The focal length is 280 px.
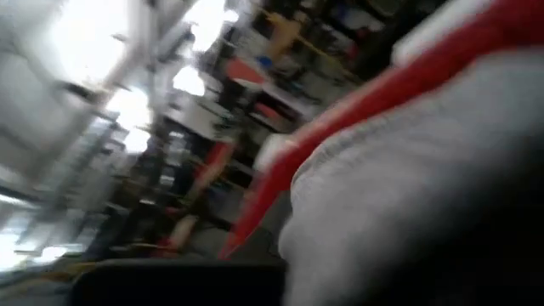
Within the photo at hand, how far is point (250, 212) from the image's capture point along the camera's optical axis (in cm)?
44.7

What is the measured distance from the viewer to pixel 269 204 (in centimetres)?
44.7

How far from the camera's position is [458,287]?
3.5cm

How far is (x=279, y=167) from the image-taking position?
450 mm

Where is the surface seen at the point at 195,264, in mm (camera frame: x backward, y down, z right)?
(-35, 14, -10)

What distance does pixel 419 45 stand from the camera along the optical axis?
0.589 meters

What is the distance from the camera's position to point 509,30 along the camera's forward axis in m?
0.173

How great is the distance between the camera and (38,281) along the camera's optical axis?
1.000 metres

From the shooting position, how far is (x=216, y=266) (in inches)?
1.37

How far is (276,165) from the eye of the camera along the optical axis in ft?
1.499
